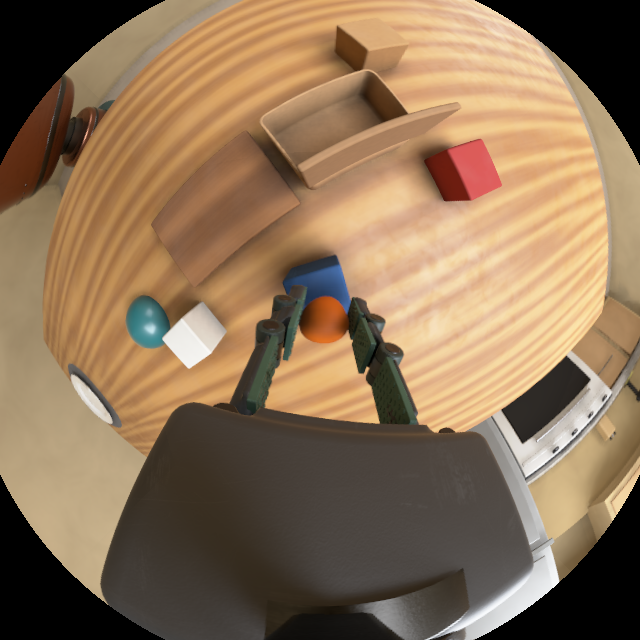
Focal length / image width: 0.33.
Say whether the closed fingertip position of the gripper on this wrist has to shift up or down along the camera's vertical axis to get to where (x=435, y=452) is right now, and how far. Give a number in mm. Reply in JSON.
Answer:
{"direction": "down", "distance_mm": 38}

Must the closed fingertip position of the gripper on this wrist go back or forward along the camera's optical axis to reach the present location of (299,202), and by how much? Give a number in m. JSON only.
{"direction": "forward", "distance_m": 0.040}

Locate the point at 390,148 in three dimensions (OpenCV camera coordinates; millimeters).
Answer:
(74, -179, 165)

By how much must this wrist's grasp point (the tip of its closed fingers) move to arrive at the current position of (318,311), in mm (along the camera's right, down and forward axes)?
(-7, -2, -10)

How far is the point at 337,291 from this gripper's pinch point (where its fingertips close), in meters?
0.046

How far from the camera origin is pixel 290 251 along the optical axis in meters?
0.249

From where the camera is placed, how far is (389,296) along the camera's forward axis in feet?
0.895

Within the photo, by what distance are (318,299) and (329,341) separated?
0.035 m

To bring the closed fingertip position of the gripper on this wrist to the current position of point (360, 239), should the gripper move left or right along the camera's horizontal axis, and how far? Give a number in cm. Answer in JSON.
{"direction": "right", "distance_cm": 4.3}

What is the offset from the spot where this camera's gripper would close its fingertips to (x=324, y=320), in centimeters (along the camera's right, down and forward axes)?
(-0.2, 0.5, -1.4)

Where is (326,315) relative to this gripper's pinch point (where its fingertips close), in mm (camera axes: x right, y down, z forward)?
(-1, 1, -13)

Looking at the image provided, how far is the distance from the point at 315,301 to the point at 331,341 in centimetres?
3.4

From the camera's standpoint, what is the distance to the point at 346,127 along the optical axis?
0.175m

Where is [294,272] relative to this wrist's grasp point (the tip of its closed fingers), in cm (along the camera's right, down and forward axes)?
(-3.3, -4.7, 5.4)

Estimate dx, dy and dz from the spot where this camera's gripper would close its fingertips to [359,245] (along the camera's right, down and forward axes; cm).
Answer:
(4.2, -8.5, 7.4)

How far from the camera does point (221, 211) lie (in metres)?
0.211

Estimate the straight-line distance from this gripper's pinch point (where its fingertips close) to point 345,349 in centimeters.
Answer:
15.3

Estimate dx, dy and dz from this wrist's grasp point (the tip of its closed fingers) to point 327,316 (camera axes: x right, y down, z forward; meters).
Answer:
(0.000, 0.002, -0.013)

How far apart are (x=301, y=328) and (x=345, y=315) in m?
0.036

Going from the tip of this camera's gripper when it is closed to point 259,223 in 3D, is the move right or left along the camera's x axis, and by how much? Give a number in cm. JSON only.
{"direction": "left", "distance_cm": 7.4}
